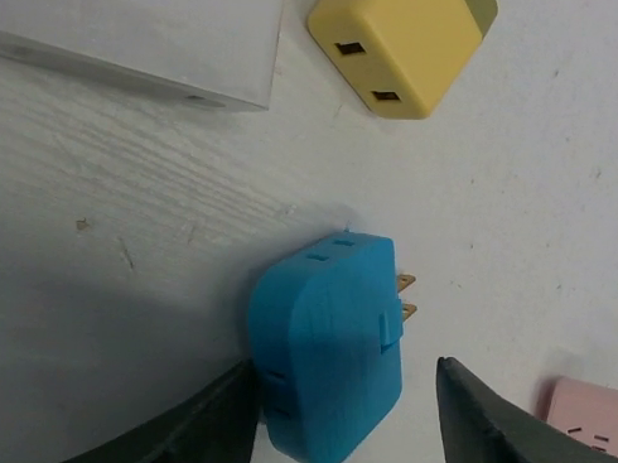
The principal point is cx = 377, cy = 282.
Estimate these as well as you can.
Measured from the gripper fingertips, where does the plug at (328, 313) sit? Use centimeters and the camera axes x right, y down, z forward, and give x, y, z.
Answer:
[-0.5, -1.6, -1.7]
